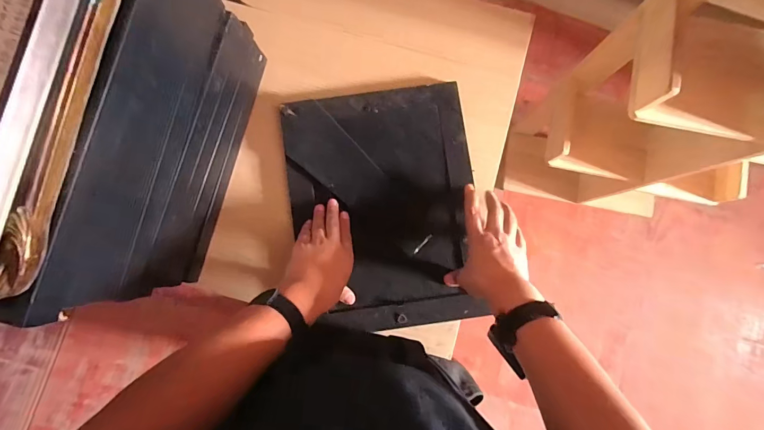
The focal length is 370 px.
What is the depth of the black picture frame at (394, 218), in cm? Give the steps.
Opposite edges: (369, 93), (399, 329)
Physical size ≈ 36.4 cm
Size in pixels = √((399 - 369)² + (329 - 93)²) = 238 px
Depth = focal length · physical size / size in pixels = 370 · 36.4 / 238 = 56.6 cm
